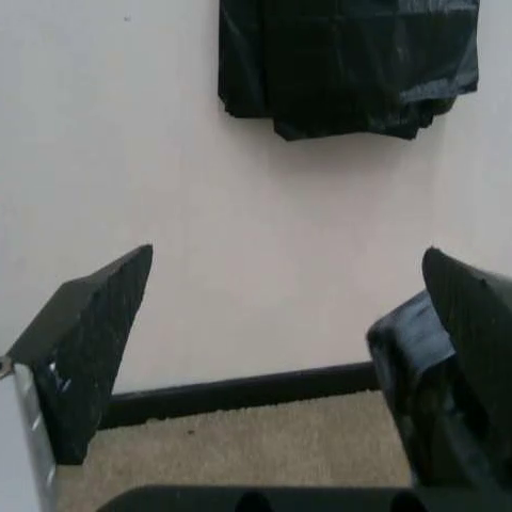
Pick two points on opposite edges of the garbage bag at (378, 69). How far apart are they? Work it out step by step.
True size ≈ 35.7 cm
Edge pixels: (219, 69), (477, 69)
Size in pixels = 477 - 219 = 258 px
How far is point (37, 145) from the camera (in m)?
0.451
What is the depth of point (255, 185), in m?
0.528
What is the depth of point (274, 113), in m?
0.465
